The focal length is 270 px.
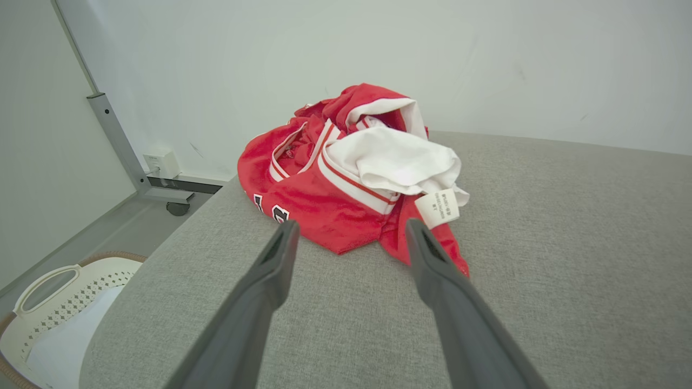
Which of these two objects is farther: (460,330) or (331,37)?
(331,37)

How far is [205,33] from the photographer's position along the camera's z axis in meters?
0.635

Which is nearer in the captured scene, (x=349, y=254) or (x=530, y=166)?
(x=349, y=254)

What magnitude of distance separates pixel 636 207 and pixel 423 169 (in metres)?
0.225

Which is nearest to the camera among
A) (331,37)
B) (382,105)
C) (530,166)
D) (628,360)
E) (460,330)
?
(460,330)

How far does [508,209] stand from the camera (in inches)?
9.92

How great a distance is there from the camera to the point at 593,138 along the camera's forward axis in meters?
0.564

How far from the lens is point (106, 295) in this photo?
516 mm

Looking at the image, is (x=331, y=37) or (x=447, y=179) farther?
(x=331, y=37)

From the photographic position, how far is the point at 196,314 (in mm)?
193

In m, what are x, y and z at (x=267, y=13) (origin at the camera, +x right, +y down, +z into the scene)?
(-0.172, -0.394, 0.584)

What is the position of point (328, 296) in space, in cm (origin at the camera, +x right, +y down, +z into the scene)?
(-1.1, 8.1, 20.0)

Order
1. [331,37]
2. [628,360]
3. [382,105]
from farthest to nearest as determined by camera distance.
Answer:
[331,37] > [382,105] > [628,360]

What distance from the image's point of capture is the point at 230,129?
783 millimetres

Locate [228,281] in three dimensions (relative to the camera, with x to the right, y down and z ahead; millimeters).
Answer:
(-94, 75, 214)

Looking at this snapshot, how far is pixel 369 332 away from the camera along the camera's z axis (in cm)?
17.6

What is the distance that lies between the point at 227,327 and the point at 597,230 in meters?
0.295

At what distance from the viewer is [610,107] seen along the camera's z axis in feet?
1.721

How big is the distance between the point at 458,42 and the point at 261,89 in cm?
47.6

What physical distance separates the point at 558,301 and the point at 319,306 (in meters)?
0.169

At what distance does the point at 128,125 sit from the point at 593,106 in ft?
4.185

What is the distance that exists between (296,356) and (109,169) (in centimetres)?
85.6

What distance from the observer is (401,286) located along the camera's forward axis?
0.662 feet
